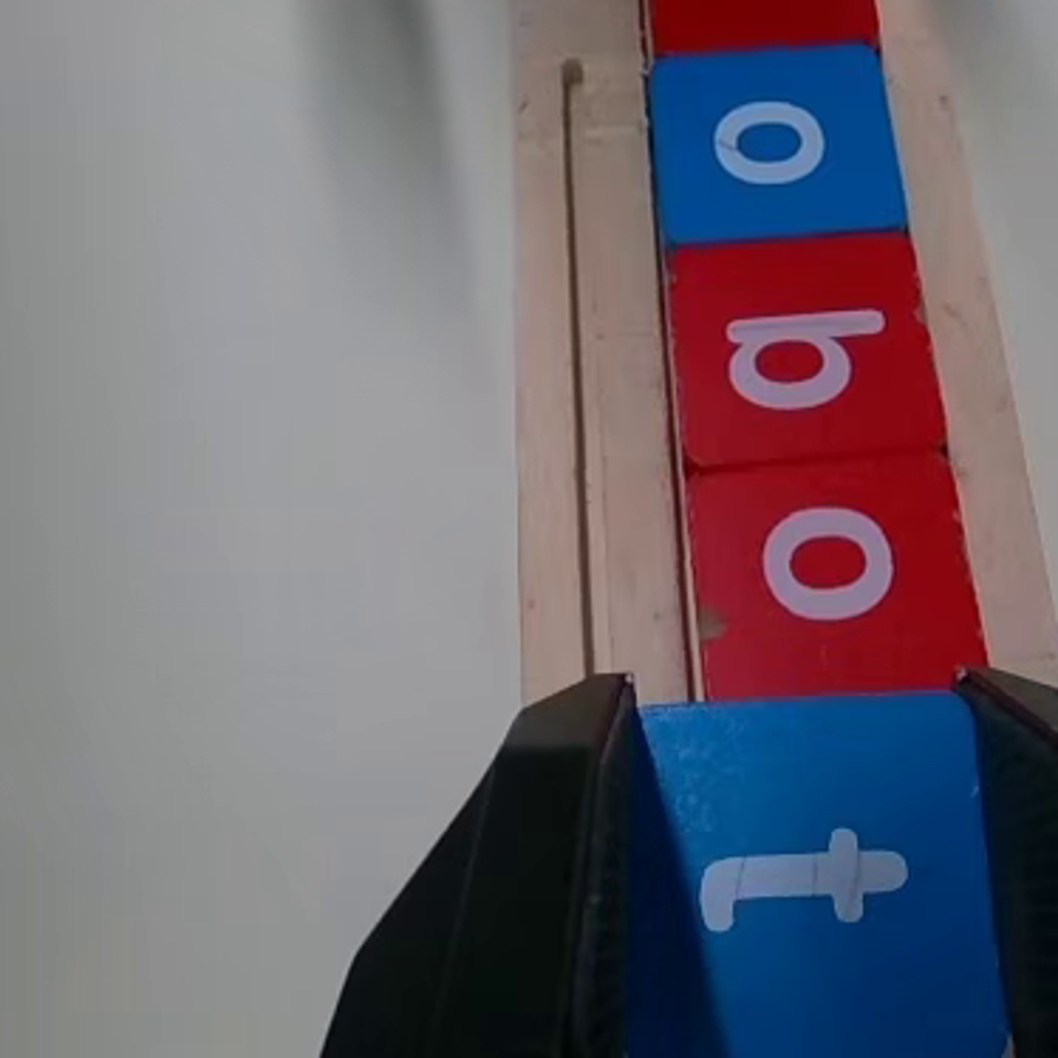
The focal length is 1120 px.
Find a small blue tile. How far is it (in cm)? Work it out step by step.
Pixel: (852, 193)
Endpoints: (653, 153), (893, 134)
Size in pixels = √((893 - 653)² + (153 - 134)²) = 241 px
Real size ≈ 3.0 cm
Distance = focal length · real size / size in pixels = 1120 · 3.0 / 241 = 13.9 cm
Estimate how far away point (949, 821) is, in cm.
9.2
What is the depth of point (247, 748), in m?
0.143
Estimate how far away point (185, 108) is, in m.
0.176
